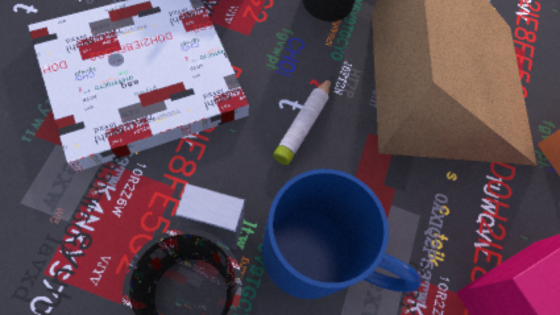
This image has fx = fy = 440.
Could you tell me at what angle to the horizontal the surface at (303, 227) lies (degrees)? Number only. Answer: 0
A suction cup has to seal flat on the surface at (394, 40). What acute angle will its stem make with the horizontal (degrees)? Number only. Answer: 0
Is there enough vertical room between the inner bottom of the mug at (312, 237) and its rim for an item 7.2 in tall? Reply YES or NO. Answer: NO
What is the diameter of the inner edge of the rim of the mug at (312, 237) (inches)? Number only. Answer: 2.8
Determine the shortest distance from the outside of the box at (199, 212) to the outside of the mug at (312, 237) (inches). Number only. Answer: 0.7
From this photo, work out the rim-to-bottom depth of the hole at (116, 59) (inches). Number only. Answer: 0.4
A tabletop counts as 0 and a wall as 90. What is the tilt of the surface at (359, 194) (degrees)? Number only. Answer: 89
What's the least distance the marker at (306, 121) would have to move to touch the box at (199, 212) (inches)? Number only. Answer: 2.5
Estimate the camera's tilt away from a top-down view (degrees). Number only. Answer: 24
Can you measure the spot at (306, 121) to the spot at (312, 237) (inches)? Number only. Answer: 4.0
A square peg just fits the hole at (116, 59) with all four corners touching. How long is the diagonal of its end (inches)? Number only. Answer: 0.5
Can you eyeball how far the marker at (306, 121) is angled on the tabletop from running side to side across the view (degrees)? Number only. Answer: 61
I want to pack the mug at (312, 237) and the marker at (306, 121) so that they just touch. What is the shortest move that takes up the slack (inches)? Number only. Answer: 1.5
